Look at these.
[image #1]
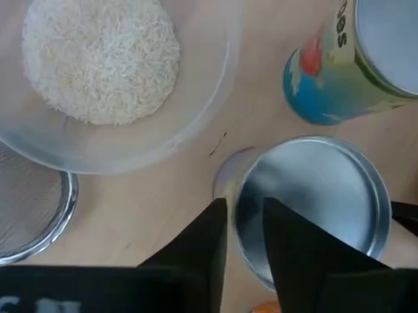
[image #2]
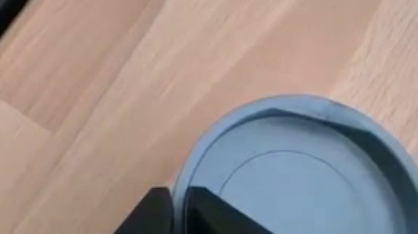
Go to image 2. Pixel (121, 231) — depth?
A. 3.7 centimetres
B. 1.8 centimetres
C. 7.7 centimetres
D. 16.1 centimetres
C
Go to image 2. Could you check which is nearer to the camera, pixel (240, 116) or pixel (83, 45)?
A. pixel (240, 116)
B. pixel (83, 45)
A
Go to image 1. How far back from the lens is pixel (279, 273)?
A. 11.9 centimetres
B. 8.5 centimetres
B
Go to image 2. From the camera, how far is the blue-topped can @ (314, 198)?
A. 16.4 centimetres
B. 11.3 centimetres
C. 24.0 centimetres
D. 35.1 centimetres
B
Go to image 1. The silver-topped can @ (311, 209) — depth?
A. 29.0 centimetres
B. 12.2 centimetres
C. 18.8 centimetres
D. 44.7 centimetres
B
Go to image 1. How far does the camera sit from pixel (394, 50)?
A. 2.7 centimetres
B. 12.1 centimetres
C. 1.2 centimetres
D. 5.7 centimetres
B
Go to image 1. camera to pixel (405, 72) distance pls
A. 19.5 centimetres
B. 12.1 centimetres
B
